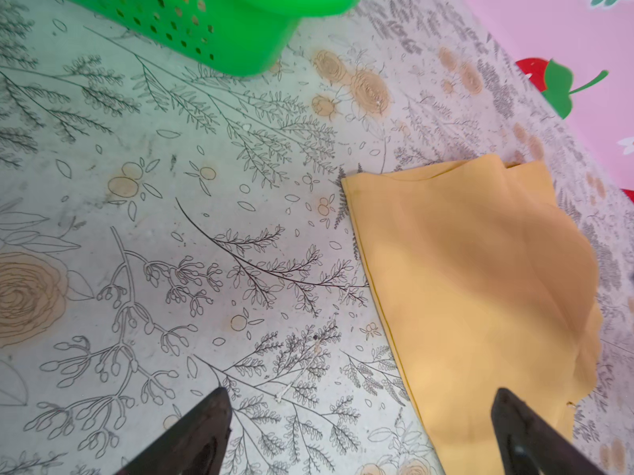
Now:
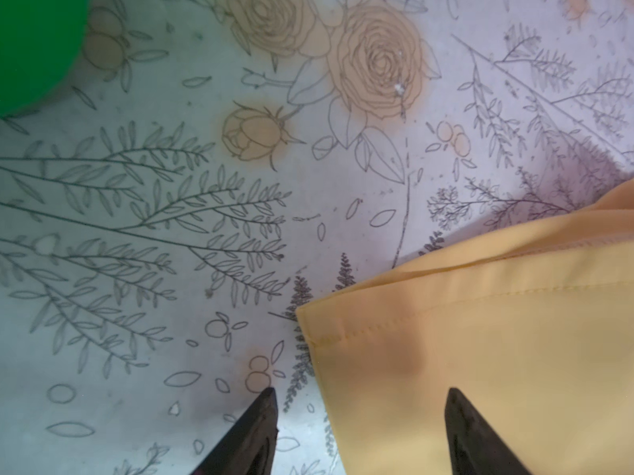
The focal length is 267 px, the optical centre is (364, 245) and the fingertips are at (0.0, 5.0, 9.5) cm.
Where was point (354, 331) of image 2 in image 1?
[368, 191]
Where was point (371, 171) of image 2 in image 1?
[369, 132]
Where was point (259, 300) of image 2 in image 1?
[324, 173]
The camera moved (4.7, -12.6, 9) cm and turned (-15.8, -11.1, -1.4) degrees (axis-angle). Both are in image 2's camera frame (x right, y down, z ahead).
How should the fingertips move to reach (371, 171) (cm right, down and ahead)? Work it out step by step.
In image 1: (369, 132)
Lens distortion: small, but non-square pixels can throw off triangulation
Estimated depth ≈ 10.6 cm
Right of the camera = (x - centre x) · depth / focal length = (371 - 364) · 10.6 / 267 = 0.3 cm
Down from the camera = (y - centre y) · depth / focal length = (171 - 245) · 10.6 / 267 = -2.9 cm
From the fingertips = (right, down, depth) - fingertips = (0.3, -2.9, 10.6) - (0.0, 5.0, 9.5) = (0.3, -7.9, 1.1) cm
Is that point where the fingertips would close? no
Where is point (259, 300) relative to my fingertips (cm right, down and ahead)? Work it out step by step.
In image 1: (324, 173)
Lens distortion: small
Without the rotation = (324, 173) rotated by (15.8, 11.1, 1.4) degrees = (378, 86)
Disparity in y = 86 - 300 = -214 px
Pixels from centre = 86 - 245 = -159 px
Depth = (focal length · move down - pixels from centre · move ahead) / disparity = (267 · (-12.6) - (-159) · 9) / (-214) = (-3364.2 - (-1431)) / (-214) = -1933.2 / (-214) = 9.0 cm
Right of the camera ≈ -3.6 cm
Down from the camera ≈ 1.7 cm
From the fingertips = (right, down, depth) - fingertips = (-3.6, 1.7, 9.0) - (0.0, 5.0, 9.5) = (-3.6, -3.3, -0.5) cm
Is that point where the fingertips would close? no
